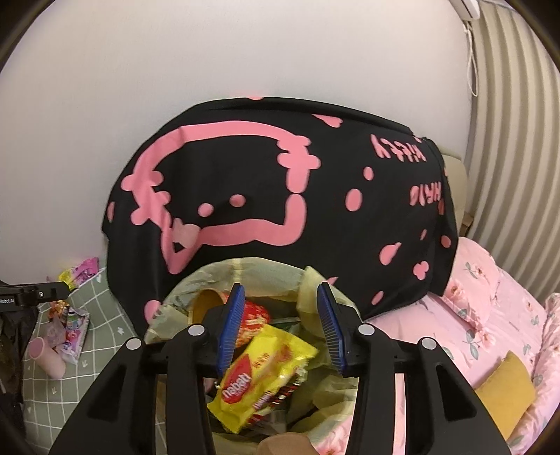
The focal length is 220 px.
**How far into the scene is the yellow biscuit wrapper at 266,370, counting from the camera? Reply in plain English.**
The yellow biscuit wrapper at 266,370 has a depth from the camera of 18.9 cm.

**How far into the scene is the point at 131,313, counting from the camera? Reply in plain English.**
The point at 131,313 has a depth from the camera of 25.2 cm.

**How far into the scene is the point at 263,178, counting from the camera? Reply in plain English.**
The point at 263,178 has a depth from the camera of 29.3 cm.

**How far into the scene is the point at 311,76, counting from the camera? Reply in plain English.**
The point at 311,76 has a depth from the camera of 36.7 cm.

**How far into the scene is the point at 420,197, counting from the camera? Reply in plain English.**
The point at 420,197 has a depth from the camera of 51.7 cm.

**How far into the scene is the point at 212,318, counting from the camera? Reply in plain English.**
The point at 212,318 has a depth from the camera of 9.0 cm.

